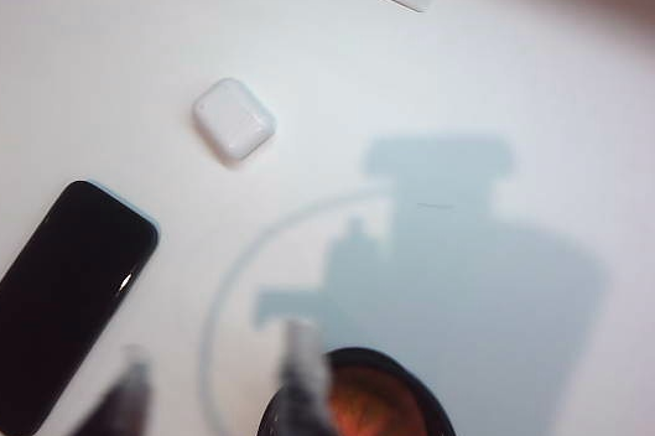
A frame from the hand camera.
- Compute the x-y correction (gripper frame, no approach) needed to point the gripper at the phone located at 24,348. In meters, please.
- Left: 0.158 meters, then down: 0.230 meters
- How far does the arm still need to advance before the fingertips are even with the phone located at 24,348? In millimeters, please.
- About 190 millimeters
